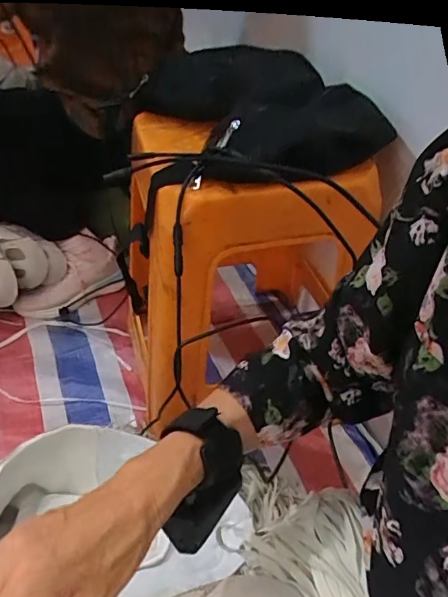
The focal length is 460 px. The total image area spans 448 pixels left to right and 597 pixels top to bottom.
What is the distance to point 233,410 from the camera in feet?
1.107

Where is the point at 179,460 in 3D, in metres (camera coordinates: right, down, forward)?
(-0.029, 0.106, 0.302)

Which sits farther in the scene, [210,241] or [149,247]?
[149,247]

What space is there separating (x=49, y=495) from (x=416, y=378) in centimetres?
41.8

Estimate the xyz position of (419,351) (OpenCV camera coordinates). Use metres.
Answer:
(0.104, 0.029, 0.247)

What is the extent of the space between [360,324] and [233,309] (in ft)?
2.364

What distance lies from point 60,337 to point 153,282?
16.85 inches

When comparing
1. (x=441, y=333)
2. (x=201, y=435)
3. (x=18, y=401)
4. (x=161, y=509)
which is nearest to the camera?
(x=441, y=333)

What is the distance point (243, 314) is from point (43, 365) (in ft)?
1.411

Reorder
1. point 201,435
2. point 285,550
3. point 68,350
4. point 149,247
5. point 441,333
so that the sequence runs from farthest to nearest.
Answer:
1. point 68,350
2. point 149,247
3. point 285,550
4. point 201,435
5. point 441,333

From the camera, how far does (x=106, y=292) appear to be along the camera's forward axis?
3.403 ft

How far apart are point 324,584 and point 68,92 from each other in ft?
2.706

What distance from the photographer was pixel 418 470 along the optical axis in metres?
0.253

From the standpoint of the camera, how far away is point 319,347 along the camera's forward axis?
0.351 meters

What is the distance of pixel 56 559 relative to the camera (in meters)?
0.239

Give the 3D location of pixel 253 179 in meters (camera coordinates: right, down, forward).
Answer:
(0.031, -0.128, 0.495)

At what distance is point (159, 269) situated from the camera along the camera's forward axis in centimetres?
57.6

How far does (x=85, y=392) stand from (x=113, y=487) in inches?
23.68

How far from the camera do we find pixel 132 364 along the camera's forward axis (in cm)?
91.1

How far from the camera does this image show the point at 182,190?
1.719 ft

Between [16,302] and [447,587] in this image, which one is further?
[16,302]

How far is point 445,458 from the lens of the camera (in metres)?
0.245

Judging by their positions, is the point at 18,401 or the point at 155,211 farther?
the point at 18,401
